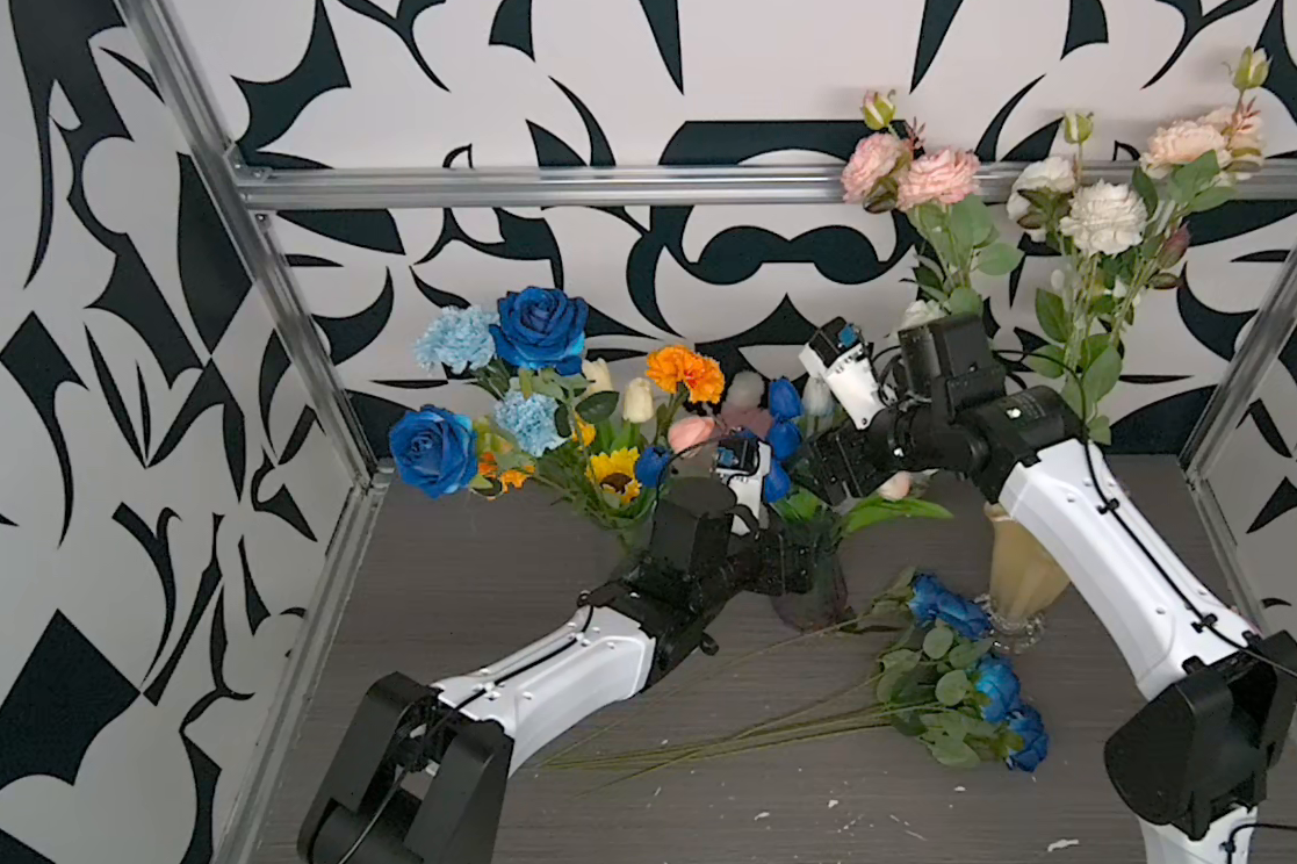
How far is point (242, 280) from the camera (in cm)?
100.4
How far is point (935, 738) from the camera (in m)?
0.94
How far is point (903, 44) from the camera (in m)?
0.87
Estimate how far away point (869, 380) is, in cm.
75.0
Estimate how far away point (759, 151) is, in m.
0.95
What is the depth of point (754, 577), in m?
0.80
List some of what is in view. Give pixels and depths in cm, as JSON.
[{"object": "blue rose", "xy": [930, 600], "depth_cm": 102.5}, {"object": "blue rose low", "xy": [995, 736], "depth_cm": 93.2}, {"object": "mixed sunflower bouquet", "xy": [513, 390], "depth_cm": 66.8}]
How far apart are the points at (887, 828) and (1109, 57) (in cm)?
80.4
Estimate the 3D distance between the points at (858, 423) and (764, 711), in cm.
37.0
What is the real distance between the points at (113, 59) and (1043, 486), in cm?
88.5
